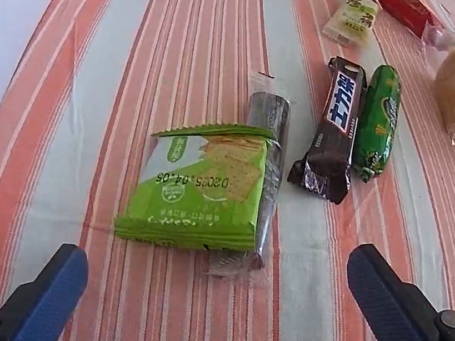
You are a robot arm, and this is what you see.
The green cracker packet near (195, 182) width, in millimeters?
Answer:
Best guess: 50 mm.
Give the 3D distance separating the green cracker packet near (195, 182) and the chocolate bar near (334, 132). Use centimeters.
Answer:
Roughly 7.8 cm in a straight line.
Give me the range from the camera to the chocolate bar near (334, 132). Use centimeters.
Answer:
Around 16.5 cm.
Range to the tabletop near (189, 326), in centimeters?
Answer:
Depth: 11.7 cm.
